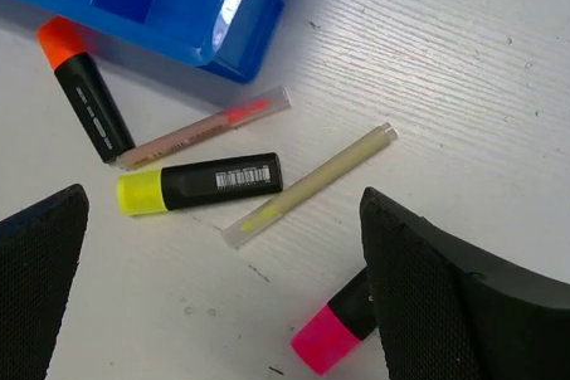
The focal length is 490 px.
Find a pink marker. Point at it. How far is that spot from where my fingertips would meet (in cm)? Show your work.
Where the fingertips would meet: at (222, 198), depth: about 14.9 cm
Pink marker: at (345, 321), depth: about 26.9 cm
Ahead = object depth - fingertip depth = 26.9 - 14.9 = 12.0 cm
Right of the fingertips: about 6.2 cm
Down from the fingertips: about 8.1 cm
Straight-line distance = sqrt(ahead^2 + right^2 + down^2) = sqrt(12.0^2 + 6.2^2 + 8.1^2) = 15.7 cm
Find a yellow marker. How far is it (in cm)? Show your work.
Location: (378, 139)
Edges: (226, 242), (393, 130)
Apparent span = sqrt((393 - 226)^2 + (242 - 130)^2) = 201 px
Actual span: about 12.1 cm
Distance from the camera = focal length * actual span / apparent span = 490 * 12.1 / 201 = 29.5 cm
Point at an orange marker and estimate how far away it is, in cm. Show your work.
Location: (76, 72)
Edges: (51, 21), (118, 155)
Apparent span = sqrt((118 - 51)^2 + (155 - 21)^2) = 150 px
Actual span: about 10.5 cm
Distance from the camera = focal length * actual span / apparent span = 490 * 10.5 / 150 = 34.3 cm
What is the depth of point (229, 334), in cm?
30.4
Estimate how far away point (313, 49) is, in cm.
29.7
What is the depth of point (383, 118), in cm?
28.3
